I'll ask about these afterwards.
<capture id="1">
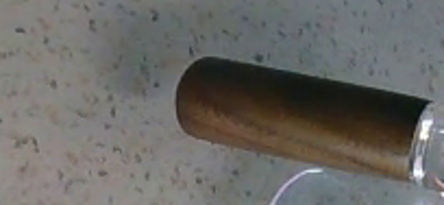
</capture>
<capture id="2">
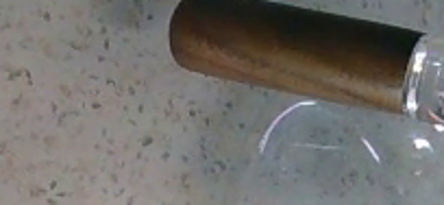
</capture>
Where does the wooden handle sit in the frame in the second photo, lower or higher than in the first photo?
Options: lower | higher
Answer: higher
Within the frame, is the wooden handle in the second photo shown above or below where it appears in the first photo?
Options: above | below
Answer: above
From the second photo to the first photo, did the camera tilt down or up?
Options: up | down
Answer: up
